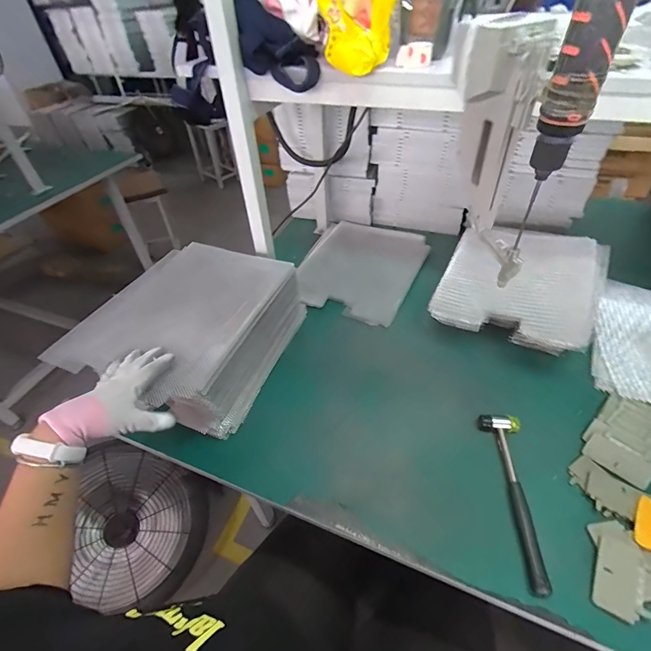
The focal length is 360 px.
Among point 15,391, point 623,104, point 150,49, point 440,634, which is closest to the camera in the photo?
point 623,104

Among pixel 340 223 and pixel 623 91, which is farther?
pixel 340 223

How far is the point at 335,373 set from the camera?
0.691 metres

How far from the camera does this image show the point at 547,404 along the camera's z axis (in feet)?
2.156

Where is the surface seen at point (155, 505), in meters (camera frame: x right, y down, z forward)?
(-0.455, 0.480, 0.963)

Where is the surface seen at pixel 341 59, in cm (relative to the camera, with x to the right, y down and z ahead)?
(2.3, -37.0, 50.2)

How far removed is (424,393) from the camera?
2.279 feet

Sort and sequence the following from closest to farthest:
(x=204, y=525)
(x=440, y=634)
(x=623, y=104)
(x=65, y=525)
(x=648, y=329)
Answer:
(x=65, y=525)
(x=623, y=104)
(x=440, y=634)
(x=648, y=329)
(x=204, y=525)

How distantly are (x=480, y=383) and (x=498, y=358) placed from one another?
6.8 centimetres

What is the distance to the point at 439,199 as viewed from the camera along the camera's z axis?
1.004 metres

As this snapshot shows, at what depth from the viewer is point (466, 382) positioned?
698mm

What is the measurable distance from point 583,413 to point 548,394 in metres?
0.058

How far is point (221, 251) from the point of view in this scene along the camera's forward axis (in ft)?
2.415

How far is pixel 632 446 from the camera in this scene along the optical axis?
54.8 centimetres

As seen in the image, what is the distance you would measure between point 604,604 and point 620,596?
21 mm

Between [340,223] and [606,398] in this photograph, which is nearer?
[606,398]

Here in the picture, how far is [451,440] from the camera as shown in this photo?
0.671 meters

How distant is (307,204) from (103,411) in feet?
2.471

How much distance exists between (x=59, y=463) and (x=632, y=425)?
2.611 ft

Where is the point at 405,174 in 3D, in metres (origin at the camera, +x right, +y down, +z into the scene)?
(0.210, -0.397, 0.948)

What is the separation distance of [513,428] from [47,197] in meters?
1.569

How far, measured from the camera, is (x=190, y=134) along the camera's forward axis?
2.358 m
